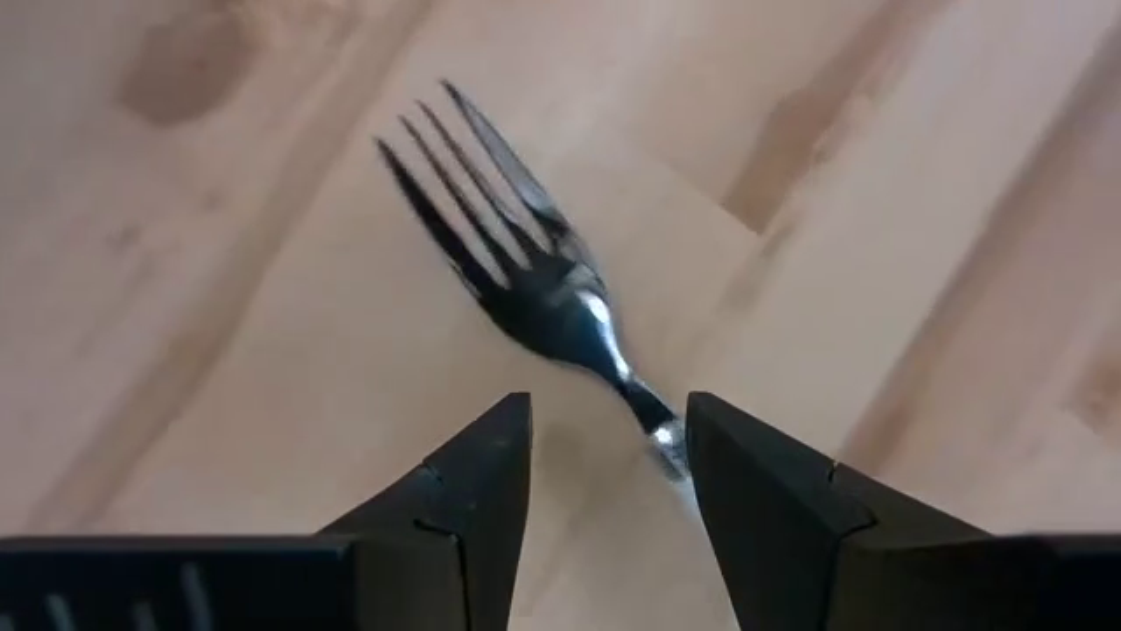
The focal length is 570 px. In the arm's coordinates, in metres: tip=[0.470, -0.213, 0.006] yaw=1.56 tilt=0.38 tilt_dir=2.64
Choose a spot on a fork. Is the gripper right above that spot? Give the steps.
Fork: pixel (526, 263)
Spot straight below the gripper: (610, 415)
Error right in the image ≈ -0.017 m
Error up in the image ≈ 0.030 m
Image right, in the arm's axes = (cos(yaw), sin(yaw)) = (cos(1.56), sin(1.56)) = (0.011, 1.000)
Image up, in the arm's axes = (-sin(yaw), cos(yaw)) = (-1.000, 0.011)
Move = error right * image right + error up * image up = -0.017 * (0.011, 1.000) + 0.030 * (-1.000, 0.011) = (-0.030, -0.017) m
Target = tip + move = (0.470, -0.213) + (-0.030, -0.017) = (0.440, -0.230) m
Distance to move = sqrt((-0.030)^2 + (-0.017)^2) = 0.034 m
Lined up (within 0.02 m)? 0.034 >= 0.02, so no
